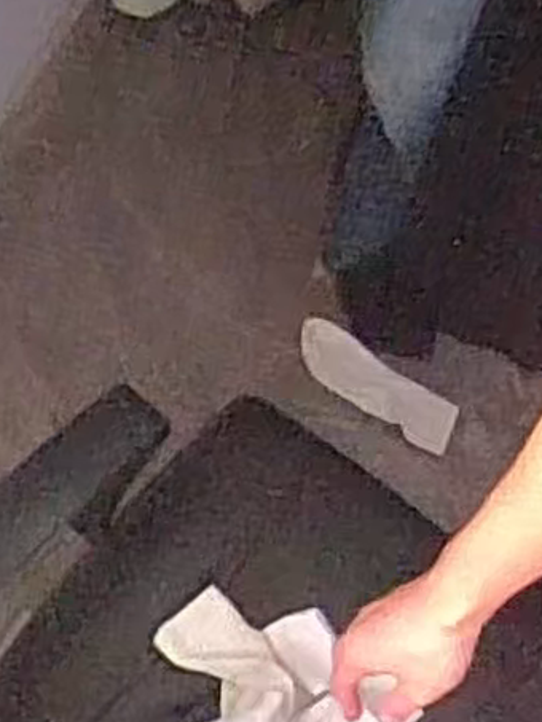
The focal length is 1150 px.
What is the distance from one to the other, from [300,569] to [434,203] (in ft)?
1.876

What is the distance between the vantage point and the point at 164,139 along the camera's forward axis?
5.175ft

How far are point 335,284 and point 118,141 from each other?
363mm

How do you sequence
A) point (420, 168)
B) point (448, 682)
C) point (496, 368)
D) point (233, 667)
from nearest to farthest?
1. point (448, 682)
2. point (233, 667)
3. point (420, 168)
4. point (496, 368)

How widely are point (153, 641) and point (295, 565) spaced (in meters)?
0.167

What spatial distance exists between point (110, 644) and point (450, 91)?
71.3 centimetres

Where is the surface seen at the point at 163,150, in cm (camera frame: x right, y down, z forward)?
(-14.6, -28.4, 159.3)

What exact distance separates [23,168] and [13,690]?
0.782 m

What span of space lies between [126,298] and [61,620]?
69.6 cm

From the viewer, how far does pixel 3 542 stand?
106.0 centimetres

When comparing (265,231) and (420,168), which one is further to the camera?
(265,231)

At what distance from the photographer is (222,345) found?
1685mm

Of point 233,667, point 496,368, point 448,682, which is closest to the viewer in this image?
point 448,682

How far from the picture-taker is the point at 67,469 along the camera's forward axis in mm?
1096

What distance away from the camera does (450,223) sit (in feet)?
4.996

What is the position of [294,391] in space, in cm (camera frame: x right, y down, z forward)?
(3.3, 4.5, 165.9)

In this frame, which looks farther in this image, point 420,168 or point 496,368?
point 496,368

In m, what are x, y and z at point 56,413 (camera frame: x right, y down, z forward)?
(-0.324, 0.082, 1.743)

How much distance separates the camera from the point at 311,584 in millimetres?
1134

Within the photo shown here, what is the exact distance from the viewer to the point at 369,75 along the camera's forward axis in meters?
1.304

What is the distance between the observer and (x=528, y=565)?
0.650 meters

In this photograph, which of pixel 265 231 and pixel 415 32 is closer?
pixel 415 32

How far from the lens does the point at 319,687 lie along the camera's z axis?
1055mm
